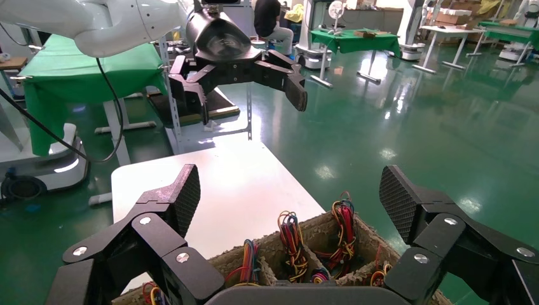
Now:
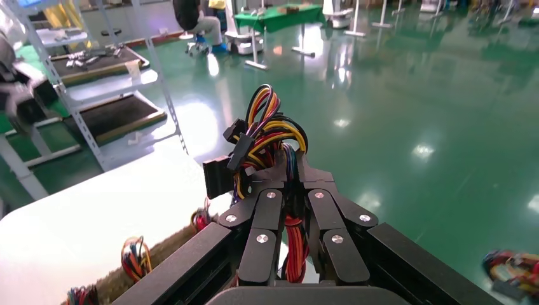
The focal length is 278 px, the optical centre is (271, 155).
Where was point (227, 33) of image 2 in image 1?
[298, 46]
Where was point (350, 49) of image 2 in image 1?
[415, 83]
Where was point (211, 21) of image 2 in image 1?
[286, 32]
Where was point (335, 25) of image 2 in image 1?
[405, 57]
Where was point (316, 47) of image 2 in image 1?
[381, 74]
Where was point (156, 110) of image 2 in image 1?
[231, 105]
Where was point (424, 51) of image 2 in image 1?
[494, 99]
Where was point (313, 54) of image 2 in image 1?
[379, 81]
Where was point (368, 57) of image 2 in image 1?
[431, 94]
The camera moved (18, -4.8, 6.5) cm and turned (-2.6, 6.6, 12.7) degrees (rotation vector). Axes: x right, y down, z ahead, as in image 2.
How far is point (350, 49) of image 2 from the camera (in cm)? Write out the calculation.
In image 1: (415, 83)
Lens distortion: small
With the camera's turn undone = (415, 83) rotated by (2.6, -6.6, -12.7) degrees = (359, 48)
Shift in x = 359 − 350 = 9 px, too small to triangulate
Estimated depth ≈ 413.9 cm
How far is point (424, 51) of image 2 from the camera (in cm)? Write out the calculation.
In image 1: (494, 99)
Lens distortion: small
With the camera's turn undone = (494, 99) rotated by (2.6, -6.6, -12.7) degrees = (431, 49)
Shift in x = 431 − 424 = 7 px, too small to triangulate
Estimated depth ≈ 385.3 cm
